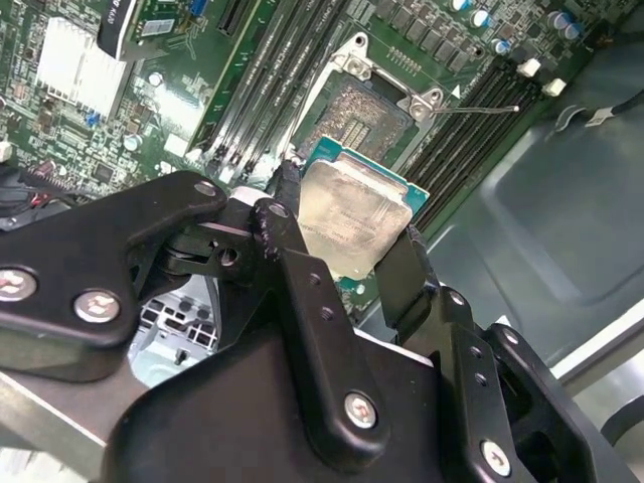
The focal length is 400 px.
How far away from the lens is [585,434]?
0.285 feet

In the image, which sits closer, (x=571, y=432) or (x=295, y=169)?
(x=571, y=432)

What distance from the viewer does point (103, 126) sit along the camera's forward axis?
0.840 feet

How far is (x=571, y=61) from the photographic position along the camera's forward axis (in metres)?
0.23

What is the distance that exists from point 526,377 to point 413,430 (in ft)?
0.15

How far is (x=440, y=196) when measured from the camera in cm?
27.5

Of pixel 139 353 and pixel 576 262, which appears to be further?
pixel 139 353

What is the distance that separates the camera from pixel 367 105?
24.2 centimetres

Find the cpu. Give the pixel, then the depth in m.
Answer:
(352, 216), 0.145 m

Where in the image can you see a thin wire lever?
(483, 109)

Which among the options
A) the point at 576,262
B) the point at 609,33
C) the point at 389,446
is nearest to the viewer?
the point at 389,446

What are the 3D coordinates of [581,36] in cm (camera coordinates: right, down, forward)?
(14.8, -11.5, 22.4)

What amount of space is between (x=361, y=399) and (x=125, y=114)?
9.91 inches

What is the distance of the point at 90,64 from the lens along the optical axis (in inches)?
8.93

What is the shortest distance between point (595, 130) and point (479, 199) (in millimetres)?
77

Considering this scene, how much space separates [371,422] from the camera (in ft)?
0.20

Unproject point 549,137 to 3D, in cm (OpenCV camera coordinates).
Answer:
(13.8, -6.2, 23.8)

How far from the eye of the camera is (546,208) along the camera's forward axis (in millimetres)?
210

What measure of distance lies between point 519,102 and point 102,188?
0.922 feet
